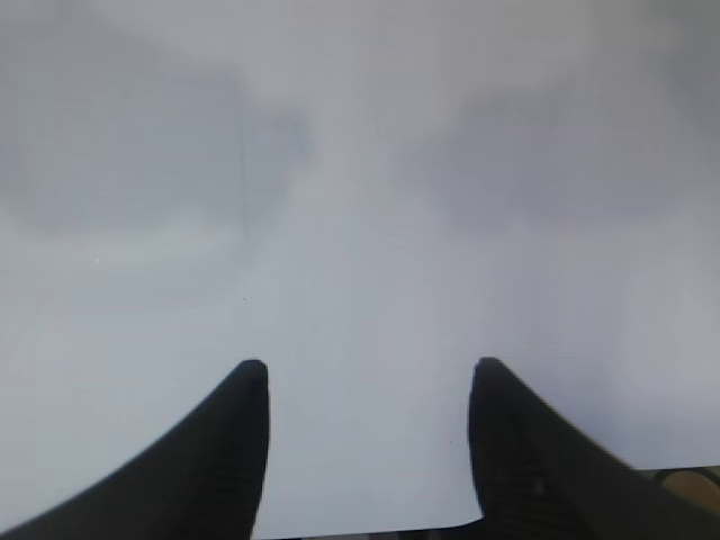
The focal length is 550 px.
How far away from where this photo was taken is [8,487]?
0.233 m

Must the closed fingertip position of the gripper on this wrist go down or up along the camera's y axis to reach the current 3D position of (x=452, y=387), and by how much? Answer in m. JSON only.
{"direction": "down", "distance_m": 0.031}

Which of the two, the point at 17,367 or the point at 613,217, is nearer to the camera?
the point at 17,367

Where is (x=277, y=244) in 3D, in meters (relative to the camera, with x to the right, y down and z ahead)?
(-0.035, -0.003, 0.236)

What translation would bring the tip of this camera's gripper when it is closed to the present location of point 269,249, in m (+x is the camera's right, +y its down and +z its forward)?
(-0.041, -0.033, 0.115)

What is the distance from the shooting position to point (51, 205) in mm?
221

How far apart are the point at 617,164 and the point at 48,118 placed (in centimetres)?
23.9

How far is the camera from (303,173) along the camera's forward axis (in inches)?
9.19

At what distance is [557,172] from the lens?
248 mm

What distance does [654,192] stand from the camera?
256 mm

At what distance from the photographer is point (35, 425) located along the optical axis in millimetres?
232

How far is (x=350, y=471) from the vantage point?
25.3 cm

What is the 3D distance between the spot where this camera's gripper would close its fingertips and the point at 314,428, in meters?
0.138

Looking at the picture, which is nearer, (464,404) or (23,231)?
(23,231)

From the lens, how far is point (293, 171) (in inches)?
9.17

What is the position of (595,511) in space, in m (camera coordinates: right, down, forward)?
(0.028, 0.031, 0.066)

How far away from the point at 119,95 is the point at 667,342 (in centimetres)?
26.9

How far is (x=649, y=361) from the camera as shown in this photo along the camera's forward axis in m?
0.269

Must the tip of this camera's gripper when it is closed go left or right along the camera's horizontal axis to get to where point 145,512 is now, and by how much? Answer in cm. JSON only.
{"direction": "left", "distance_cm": 2.8}

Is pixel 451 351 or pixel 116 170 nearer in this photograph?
pixel 116 170

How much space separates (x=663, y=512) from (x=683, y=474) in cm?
26.5

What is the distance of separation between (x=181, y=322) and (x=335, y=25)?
13.9 cm

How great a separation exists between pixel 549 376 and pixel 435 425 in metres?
0.059

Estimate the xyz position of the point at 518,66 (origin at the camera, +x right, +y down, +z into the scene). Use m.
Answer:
(0.068, -0.079, 0.239)

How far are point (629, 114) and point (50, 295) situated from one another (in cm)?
25.9
